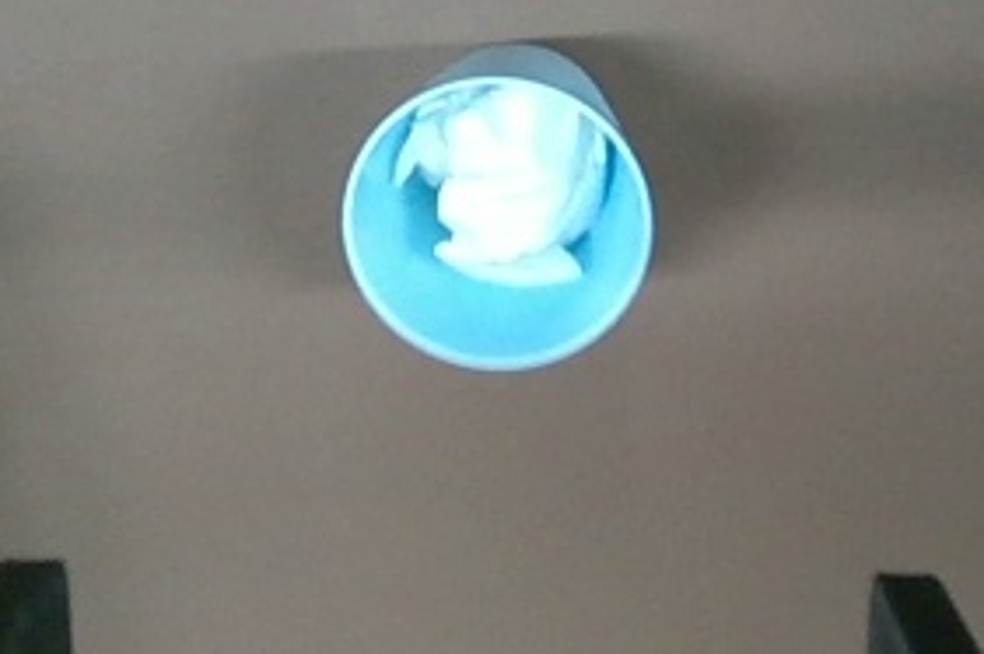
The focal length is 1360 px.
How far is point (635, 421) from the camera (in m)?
0.44
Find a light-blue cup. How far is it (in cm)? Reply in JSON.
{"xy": [481, 327], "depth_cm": 36.3}
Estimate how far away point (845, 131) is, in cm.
41.2
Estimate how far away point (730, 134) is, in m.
0.41
